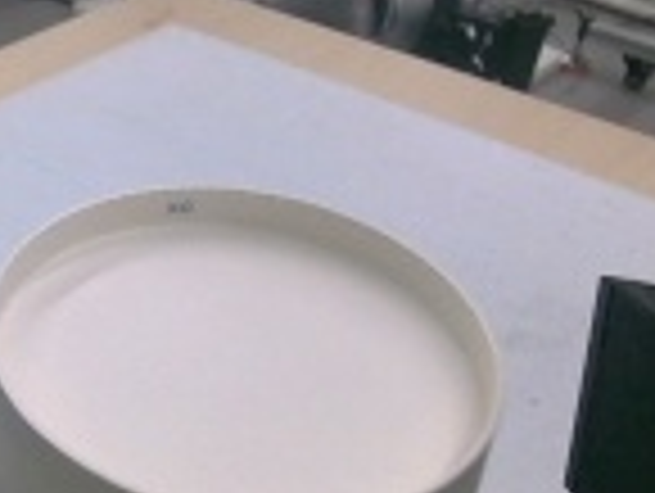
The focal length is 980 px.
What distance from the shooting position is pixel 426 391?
0.112 m

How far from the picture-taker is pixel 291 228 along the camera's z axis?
132mm

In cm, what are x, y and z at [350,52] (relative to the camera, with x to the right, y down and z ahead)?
(1.1, -12.6, 67.1)

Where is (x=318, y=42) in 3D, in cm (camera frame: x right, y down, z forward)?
(-1.0, -13.4, 67.5)

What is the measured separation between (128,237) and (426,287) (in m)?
0.038

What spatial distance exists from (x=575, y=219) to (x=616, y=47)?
2059mm

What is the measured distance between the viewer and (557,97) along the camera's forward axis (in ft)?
7.308

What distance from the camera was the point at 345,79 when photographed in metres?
0.626

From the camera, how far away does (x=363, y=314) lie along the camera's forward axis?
0.400 ft

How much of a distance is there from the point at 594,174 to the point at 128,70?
26.3 centimetres

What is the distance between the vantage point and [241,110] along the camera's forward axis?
545 mm

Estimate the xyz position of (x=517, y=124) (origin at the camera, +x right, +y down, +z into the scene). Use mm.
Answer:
(107, -70, 620)

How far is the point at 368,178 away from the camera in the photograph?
0.506 m

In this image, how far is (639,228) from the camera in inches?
20.25

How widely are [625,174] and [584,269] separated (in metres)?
0.132

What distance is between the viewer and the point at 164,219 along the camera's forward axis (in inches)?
5.09
